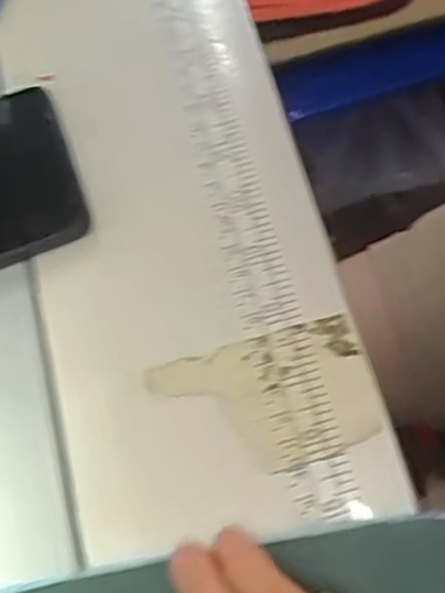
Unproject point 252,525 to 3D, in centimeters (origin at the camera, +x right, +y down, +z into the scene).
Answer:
(1.1, 8.3, 26.3)

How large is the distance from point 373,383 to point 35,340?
138 mm

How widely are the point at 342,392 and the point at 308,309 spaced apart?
0.04m

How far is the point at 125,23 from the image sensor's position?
1.322 ft

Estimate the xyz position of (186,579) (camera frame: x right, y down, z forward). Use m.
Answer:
(-0.012, 0.096, 0.249)

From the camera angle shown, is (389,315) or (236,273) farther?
(389,315)

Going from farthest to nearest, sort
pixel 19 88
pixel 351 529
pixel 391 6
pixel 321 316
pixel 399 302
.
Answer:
pixel 391 6 > pixel 399 302 > pixel 19 88 > pixel 321 316 > pixel 351 529

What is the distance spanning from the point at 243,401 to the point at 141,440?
4.3cm

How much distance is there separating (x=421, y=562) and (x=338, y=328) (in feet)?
0.29

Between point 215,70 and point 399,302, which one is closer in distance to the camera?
point 215,70

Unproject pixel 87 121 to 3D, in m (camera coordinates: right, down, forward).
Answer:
(-0.077, -0.100, 0.398)

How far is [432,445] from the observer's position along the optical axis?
21.34 inches

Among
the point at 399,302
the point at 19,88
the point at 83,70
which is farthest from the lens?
the point at 399,302

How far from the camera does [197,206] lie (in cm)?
30.4

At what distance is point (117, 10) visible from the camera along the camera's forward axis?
15.72 inches

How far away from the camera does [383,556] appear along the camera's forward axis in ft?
0.82

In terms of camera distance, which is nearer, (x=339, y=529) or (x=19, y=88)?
(x=339, y=529)

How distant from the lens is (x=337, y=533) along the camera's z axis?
258 mm

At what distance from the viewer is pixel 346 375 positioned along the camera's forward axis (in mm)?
277

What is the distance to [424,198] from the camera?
84.9cm

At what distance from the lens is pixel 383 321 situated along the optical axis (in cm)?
45.6

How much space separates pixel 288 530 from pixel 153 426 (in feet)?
0.21

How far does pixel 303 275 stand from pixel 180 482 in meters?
0.09
